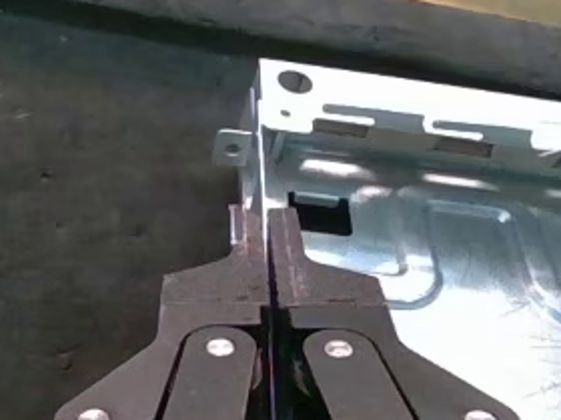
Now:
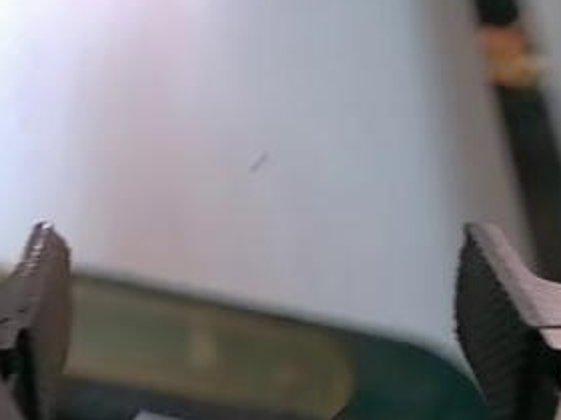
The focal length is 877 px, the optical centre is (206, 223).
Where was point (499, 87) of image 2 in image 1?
out of view
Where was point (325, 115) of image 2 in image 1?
out of view
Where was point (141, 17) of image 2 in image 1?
out of view
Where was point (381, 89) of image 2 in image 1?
out of view
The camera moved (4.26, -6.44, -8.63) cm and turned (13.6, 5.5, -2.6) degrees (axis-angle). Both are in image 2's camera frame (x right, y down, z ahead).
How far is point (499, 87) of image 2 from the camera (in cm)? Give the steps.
Same point in image 1: out of view, so can't triangulate
Depth by eye: about 57.5 cm
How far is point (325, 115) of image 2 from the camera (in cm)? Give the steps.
Same point in image 1: out of view, so can't triangulate
Depth by eye: about 51.0 cm
